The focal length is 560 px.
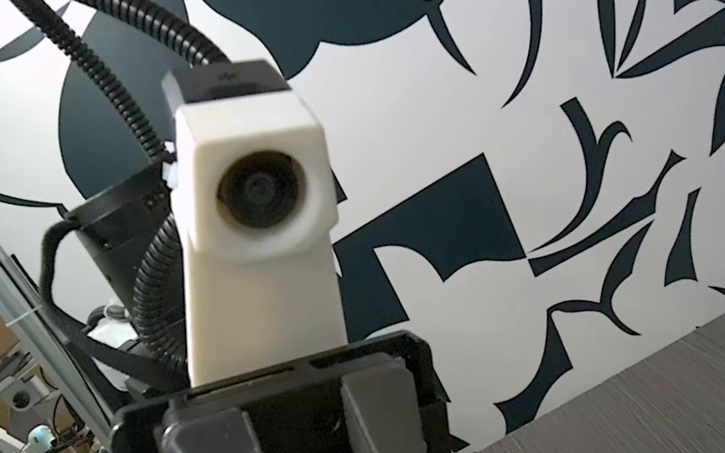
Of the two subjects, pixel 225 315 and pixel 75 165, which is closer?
pixel 225 315

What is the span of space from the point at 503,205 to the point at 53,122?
0.517m

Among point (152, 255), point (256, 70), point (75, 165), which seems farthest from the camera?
point (75, 165)

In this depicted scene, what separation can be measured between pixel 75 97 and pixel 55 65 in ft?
0.112

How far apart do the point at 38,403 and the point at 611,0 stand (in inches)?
37.07

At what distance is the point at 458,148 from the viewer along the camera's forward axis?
68.3 cm

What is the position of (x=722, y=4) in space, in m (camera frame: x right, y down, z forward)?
(0.407, -0.227, 0.680)

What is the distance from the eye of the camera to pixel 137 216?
0.222 m

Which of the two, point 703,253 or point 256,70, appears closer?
point 256,70

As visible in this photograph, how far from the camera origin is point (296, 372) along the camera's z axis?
16.8 centimetres

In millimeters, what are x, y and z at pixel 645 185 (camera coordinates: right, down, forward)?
(348, -42, 707)

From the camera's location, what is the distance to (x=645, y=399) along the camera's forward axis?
59.9 cm

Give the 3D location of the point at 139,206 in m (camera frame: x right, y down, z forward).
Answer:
(-0.086, -0.005, 0.222)

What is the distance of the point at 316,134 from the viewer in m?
0.136

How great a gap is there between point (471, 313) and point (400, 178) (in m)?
0.187

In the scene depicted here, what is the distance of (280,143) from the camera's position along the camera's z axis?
0.437 feet

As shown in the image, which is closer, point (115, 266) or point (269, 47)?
point (115, 266)

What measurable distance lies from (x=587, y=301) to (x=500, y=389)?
0.157m

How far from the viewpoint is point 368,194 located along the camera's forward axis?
68.4 cm

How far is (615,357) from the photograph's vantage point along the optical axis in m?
0.739

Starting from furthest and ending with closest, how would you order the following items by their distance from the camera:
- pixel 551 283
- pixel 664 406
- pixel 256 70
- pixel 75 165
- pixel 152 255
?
pixel 551 283
pixel 75 165
pixel 664 406
pixel 152 255
pixel 256 70

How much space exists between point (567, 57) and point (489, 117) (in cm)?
10.5

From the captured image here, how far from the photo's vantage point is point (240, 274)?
158mm
